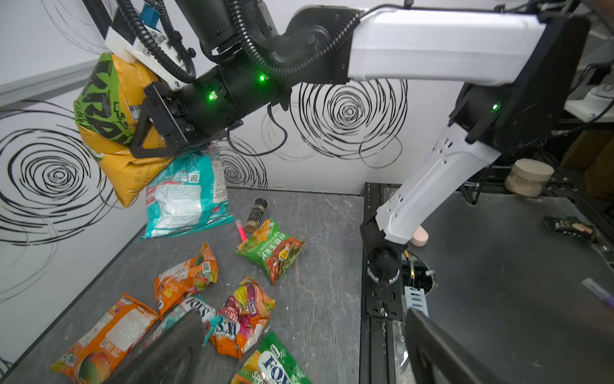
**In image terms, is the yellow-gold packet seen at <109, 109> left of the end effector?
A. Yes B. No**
A

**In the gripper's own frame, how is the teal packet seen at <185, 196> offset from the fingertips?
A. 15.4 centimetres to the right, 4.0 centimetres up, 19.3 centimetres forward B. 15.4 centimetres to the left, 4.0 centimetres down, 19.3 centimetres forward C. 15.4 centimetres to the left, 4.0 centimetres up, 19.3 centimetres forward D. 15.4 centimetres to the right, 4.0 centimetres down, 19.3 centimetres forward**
B

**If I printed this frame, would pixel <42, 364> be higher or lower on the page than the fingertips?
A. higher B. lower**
B

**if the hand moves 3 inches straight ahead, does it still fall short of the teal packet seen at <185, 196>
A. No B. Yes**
B

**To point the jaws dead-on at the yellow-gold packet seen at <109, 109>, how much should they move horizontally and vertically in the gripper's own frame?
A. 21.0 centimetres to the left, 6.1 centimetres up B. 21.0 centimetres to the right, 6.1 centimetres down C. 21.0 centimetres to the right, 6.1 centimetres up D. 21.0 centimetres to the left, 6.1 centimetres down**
A

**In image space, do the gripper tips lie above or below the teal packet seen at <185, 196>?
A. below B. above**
A

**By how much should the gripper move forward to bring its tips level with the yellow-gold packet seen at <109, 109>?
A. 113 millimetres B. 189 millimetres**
B

